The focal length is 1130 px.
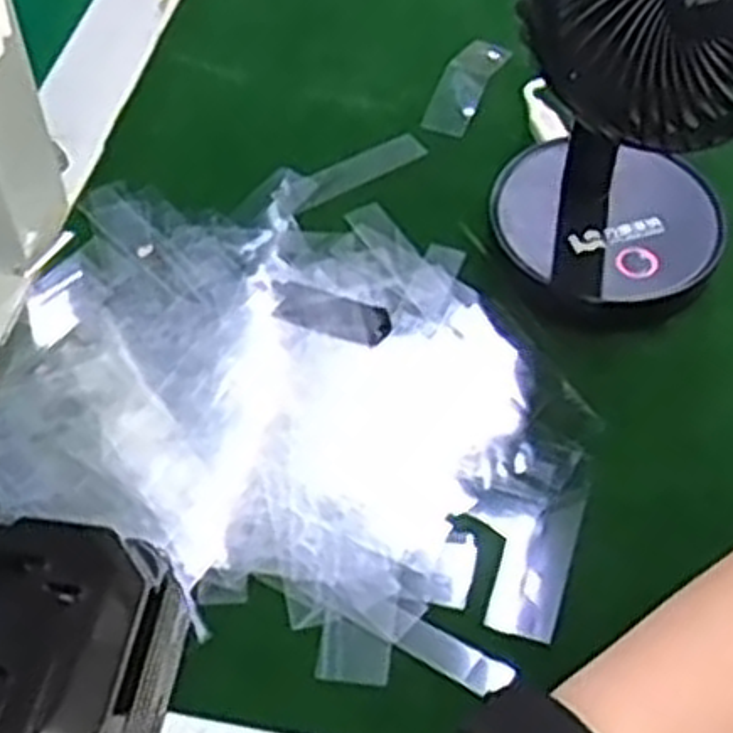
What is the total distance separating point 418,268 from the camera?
0.45 m

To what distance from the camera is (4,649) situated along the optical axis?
310 mm

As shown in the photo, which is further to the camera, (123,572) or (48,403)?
(48,403)

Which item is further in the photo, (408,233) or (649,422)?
(408,233)

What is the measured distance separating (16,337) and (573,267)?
0.21 metres

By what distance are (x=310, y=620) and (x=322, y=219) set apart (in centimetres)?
17.7

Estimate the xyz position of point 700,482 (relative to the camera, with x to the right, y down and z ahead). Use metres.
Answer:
(0.117, 0.041, 0.391)

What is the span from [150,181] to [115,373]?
100 millimetres

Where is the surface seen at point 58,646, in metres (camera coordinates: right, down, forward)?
(-0.080, 0.073, 0.307)

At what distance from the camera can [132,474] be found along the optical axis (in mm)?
392

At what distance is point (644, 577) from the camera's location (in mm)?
359

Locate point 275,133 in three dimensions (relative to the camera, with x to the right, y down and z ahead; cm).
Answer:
(-4.0, -10.3, 50.2)

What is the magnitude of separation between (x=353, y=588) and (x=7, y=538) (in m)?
0.10

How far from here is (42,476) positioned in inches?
15.40

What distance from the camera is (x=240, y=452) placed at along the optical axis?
39.5cm

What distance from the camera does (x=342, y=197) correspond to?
472 millimetres

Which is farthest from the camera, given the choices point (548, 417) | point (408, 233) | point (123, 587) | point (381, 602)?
point (408, 233)

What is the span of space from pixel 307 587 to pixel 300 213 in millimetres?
168

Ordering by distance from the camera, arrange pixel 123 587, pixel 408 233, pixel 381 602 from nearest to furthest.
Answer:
pixel 123 587 < pixel 381 602 < pixel 408 233

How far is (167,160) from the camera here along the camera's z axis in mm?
484

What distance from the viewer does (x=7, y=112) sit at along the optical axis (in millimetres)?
398

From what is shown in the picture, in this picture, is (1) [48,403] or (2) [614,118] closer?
(2) [614,118]

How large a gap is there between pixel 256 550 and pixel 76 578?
0.07m
